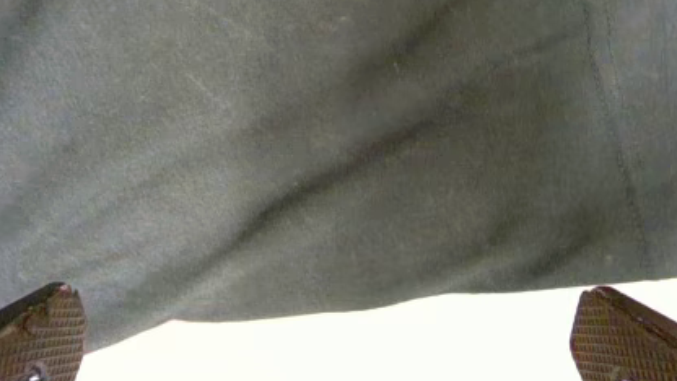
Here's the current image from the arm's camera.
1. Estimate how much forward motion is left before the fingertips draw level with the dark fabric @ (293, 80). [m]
The dark fabric @ (293, 80) is 0.113 m ahead.
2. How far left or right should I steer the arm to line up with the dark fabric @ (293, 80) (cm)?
Probably 1.3 cm left.
